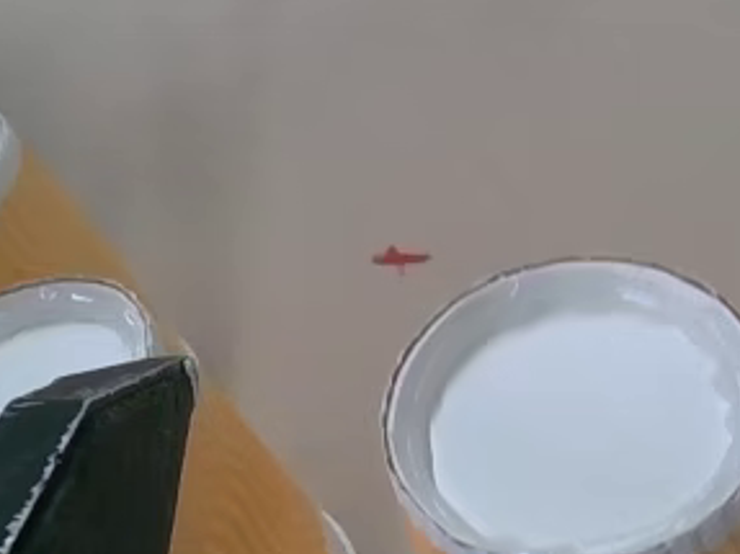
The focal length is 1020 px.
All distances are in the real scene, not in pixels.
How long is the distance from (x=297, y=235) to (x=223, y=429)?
4.68 inches

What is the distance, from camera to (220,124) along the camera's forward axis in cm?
34.7

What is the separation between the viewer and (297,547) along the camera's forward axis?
192 mm

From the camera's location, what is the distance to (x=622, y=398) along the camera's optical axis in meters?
0.131

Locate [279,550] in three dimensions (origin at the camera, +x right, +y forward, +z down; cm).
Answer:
(-1.6, 18.6, 5.0)

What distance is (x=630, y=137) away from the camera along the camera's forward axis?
0.292 metres

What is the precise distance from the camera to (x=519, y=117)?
1.022 feet

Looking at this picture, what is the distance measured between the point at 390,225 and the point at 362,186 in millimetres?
21

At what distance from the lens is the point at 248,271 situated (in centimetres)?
29.1

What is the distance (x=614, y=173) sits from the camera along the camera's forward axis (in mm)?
283

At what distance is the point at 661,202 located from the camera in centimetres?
27.0

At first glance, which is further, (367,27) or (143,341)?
(367,27)

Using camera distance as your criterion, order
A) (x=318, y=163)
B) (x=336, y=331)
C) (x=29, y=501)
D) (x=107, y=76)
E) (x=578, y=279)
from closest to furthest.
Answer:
(x=29, y=501), (x=578, y=279), (x=336, y=331), (x=318, y=163), (x=107, y=76)

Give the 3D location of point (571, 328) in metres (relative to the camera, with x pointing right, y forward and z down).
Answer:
(0.028, 0.142, 0.007)

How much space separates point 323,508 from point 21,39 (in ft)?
0.906

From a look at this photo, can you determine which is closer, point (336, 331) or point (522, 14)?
point (336, 331)

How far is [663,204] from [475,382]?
0.483 ft

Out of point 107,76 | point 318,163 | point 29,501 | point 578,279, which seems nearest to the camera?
point 29,501

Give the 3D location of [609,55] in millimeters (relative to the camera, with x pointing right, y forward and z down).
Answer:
(76, 322, -70)

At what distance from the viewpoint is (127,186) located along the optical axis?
1.099ft

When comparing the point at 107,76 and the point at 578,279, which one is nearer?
the point at 578,279

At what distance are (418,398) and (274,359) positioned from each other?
12.7 centimetres
